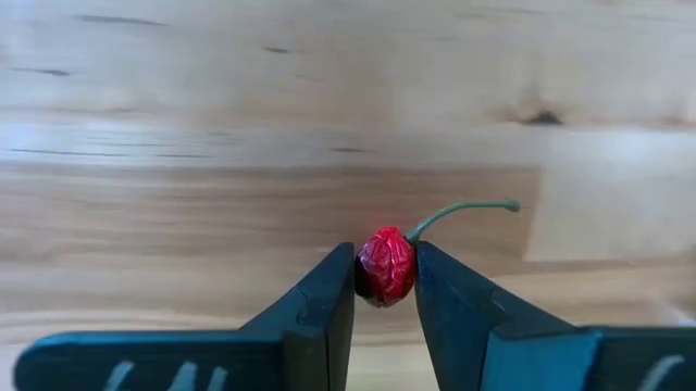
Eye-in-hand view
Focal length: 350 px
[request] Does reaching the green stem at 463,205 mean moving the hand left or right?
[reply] right
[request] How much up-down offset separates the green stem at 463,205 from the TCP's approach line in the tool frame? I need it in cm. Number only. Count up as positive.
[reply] 1.3
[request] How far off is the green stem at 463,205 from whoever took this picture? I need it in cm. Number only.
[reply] 11.5
